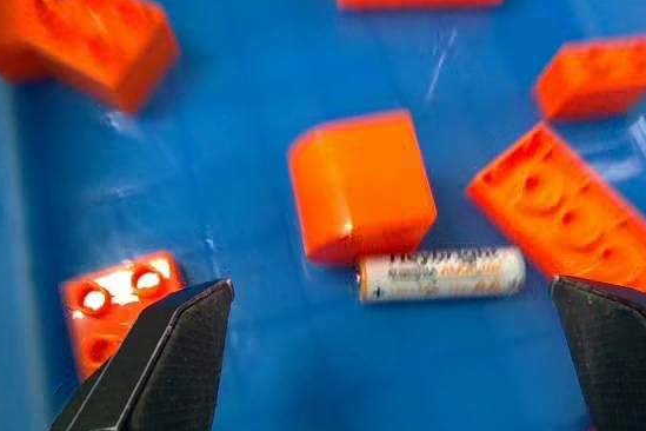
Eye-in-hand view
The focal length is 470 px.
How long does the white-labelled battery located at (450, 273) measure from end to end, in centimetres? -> approx. 5 cm
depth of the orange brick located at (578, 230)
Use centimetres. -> approx. 14 cm
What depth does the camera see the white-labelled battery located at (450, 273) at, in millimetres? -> approx. 132 mm
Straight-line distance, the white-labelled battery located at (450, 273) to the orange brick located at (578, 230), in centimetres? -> approx. 4 cm
